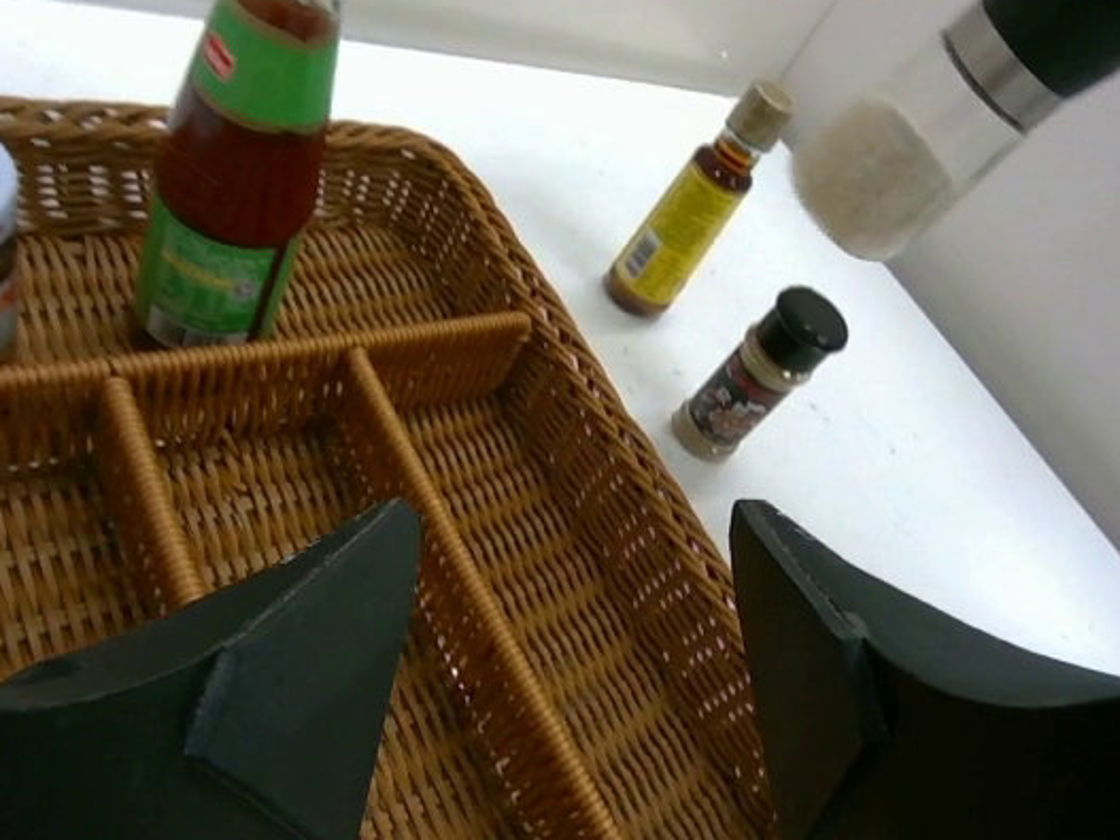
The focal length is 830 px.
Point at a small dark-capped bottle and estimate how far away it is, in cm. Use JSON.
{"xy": [700, 203], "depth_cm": 45.9}
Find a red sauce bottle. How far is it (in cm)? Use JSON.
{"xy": [236, 171], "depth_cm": 26.0}
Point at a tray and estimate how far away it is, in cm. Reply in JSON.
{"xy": [572, 766], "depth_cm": 25.6}
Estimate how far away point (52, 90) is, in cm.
40.1
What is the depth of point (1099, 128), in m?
0.646
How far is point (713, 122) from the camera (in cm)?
74.5
